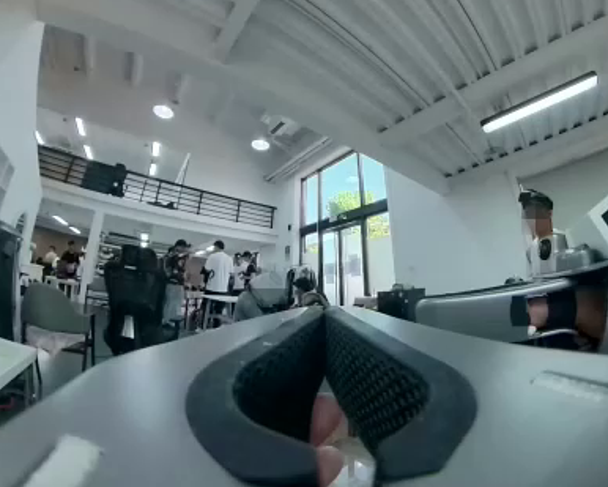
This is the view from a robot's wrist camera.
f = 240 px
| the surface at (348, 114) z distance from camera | 202.1 centimetres |
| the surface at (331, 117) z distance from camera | 189.7 centimetres |
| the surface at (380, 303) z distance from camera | 353.4 centimetres |
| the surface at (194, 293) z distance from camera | 475.2 centimetres |
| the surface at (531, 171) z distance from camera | 242.8 centimetres |
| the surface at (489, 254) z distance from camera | 301.5 centimetres |
